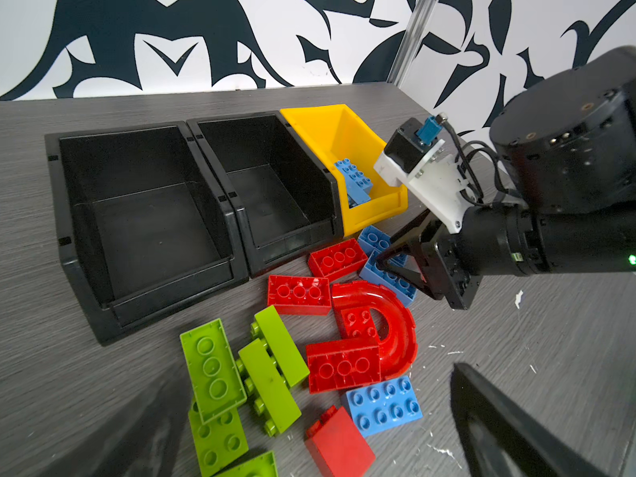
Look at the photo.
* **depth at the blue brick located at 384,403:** 240 millimetres
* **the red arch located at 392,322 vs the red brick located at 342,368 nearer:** The red brick
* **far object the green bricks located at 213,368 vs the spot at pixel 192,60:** The spot at pixel 192,60
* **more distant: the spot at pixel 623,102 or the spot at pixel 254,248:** The spot at pixel 254,248
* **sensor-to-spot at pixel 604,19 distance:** 454 millimetres
